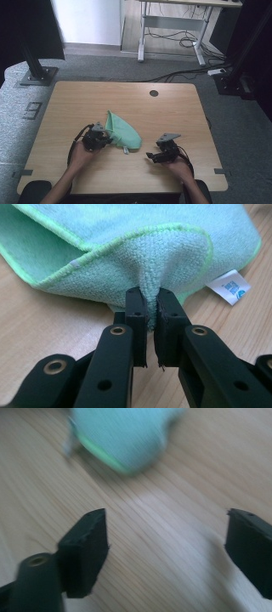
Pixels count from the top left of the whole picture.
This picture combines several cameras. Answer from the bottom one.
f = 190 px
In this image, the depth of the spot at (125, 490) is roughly 14.1 cm.
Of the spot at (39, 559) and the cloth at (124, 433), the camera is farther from the cloth at (124, 433).
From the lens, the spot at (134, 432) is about 12.2 cm away.
